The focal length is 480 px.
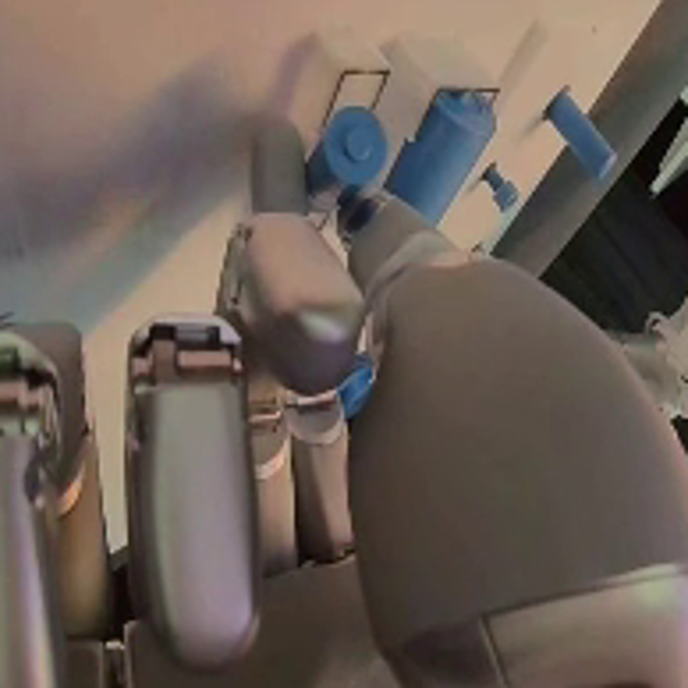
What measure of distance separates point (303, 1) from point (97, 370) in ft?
0.38

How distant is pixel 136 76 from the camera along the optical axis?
0.291ft

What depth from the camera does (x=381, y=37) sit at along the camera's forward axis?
12.5cm

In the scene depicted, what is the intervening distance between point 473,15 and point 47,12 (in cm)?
13.1

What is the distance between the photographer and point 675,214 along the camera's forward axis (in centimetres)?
184.0

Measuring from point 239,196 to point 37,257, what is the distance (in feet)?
0.20

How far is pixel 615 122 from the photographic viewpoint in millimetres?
392

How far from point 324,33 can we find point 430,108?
37mm

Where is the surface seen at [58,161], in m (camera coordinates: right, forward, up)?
(-0.063, 0.090, 0.030)

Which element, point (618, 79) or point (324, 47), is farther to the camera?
point (618, 79)

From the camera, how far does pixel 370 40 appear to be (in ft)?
0.41

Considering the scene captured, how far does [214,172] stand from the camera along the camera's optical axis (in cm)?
12.4

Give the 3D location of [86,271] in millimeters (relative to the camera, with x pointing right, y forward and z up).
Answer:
(-70, 118, 14)

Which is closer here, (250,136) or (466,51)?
(250,136)

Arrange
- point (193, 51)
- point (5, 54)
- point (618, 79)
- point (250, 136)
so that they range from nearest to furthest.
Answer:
point (5, 54)
point (193, 51)
point (250, 136)
point (618, 79)

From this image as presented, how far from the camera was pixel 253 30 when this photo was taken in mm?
99

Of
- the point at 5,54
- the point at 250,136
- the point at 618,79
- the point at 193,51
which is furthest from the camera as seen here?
the point at 618,79

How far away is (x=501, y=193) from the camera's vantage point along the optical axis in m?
0.23

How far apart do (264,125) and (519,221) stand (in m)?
0.34

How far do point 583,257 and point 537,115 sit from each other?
1.88 meters

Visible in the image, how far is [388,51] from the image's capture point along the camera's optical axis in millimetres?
129

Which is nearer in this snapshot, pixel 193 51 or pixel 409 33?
pixel 193 51

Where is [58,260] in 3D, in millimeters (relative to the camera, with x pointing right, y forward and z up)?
(-73, 108, 16)
